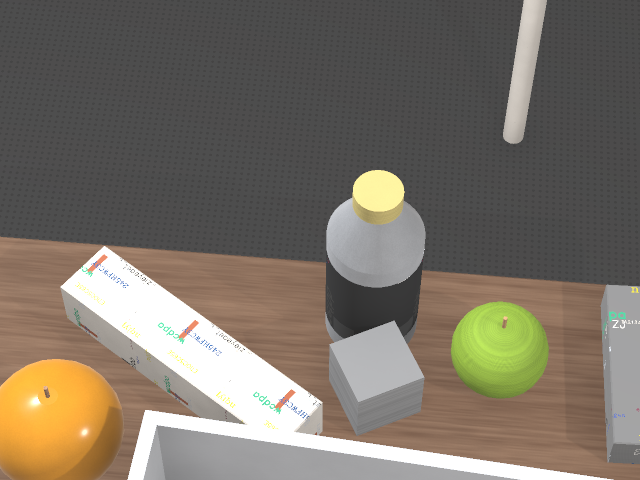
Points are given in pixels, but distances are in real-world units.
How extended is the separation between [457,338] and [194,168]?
1241 millimetres

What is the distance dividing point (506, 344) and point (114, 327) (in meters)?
0.243

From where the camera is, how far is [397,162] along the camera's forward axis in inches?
88.48

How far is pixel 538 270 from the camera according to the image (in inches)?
84.68

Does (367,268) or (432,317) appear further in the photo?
(432,317)

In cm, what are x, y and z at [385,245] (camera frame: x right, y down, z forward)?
(3.9, 0.3, 98.4)

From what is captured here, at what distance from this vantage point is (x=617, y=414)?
40.22 inches

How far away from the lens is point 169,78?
2.327 metres

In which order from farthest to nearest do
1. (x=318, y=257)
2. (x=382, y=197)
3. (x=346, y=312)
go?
(x=318, y=257)
(x=346, y=312)
(x=382, y=197)

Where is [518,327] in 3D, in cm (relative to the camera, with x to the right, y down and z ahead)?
(12.2, 5.4, 102.3)

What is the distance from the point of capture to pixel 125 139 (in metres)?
2.267

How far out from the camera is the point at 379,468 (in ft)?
3.152

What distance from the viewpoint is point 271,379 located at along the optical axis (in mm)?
1020

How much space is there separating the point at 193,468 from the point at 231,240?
1.182 metres

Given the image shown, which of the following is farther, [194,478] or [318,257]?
[318,257]

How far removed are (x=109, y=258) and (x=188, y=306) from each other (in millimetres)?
63

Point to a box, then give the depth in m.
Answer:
[183, 349], 1.032 m

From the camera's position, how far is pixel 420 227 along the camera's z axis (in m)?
1.004
